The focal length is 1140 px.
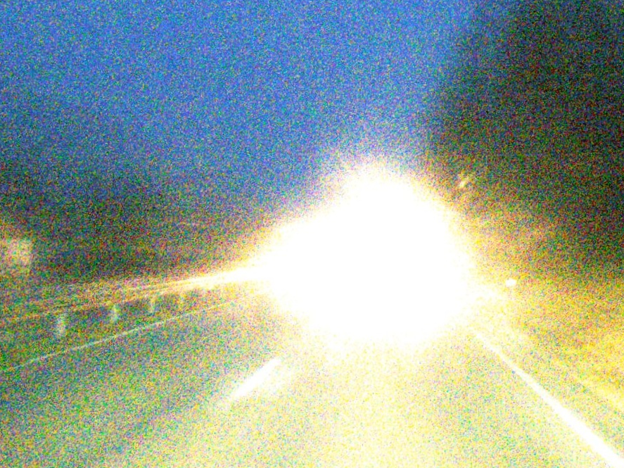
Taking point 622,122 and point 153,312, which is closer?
point 153,312

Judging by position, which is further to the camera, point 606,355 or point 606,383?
point 606,355

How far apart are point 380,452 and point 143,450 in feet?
6.22

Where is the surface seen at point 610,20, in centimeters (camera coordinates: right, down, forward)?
(718, -490, 2687)

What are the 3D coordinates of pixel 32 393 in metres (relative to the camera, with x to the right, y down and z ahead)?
(-3.04, 1.67, 12.76)

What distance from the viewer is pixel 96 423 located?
34.6 ft

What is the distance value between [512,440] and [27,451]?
3866mm

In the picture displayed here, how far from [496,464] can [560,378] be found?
20.4ft

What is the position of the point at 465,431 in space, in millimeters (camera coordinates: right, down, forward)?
(1364, 1673, 10018)

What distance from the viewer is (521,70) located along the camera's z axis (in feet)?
141

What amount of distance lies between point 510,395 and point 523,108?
31678 mm

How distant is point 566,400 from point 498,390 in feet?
2.94

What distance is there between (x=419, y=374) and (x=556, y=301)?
14.2m

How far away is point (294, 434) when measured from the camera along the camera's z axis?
9.98 meters

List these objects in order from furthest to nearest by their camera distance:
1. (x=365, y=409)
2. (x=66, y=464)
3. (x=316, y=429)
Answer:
(x=365, y=409) → (x=316, y=429) → (x=66, y=464)

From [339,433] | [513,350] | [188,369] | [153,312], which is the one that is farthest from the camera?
[153,312]

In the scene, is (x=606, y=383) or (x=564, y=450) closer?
(x=564, y=450)

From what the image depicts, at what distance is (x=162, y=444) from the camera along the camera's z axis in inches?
360

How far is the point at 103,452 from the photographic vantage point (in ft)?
29.0

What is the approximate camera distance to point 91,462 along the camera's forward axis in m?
8.58

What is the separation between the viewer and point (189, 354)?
57.0 ft

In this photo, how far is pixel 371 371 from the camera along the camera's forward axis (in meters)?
14.8

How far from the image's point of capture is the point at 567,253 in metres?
41.1
